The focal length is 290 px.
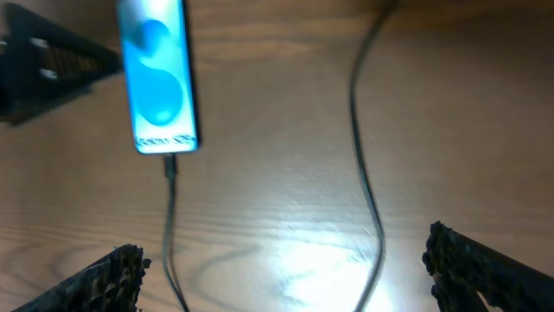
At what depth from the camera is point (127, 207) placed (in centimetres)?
31.8

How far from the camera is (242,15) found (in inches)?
10.02

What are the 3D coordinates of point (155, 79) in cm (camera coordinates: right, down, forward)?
(-11.9, -7.5, 27.7)

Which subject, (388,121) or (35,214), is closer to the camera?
(388,121)

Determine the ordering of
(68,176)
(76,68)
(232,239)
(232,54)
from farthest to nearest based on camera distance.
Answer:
(68,176) → (232,239) → (232,54) → (76,68)

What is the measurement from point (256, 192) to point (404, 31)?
0.185 metres

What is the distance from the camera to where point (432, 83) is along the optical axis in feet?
0.730

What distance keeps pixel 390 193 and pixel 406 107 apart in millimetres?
71

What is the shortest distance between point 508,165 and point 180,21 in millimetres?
299

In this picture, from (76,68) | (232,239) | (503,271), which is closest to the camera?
(503,271)

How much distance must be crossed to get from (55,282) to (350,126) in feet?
1.371

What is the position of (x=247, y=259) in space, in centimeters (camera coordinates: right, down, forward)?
(-3.0, 10.4, 28.6)

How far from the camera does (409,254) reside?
244mm

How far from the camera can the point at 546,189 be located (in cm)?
21.3

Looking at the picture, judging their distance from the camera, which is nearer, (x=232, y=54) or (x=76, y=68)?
(x=76, y=68)

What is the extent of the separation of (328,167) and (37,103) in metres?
0.219

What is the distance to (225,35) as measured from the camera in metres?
0.261

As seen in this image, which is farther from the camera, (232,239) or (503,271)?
(232,239)

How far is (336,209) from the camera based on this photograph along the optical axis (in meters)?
0.256

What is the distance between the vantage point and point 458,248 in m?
0.078

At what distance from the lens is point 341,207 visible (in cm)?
25.4

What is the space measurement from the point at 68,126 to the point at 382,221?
354mm

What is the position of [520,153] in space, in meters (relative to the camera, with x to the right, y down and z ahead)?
(0.182, -0.002, 0.214)
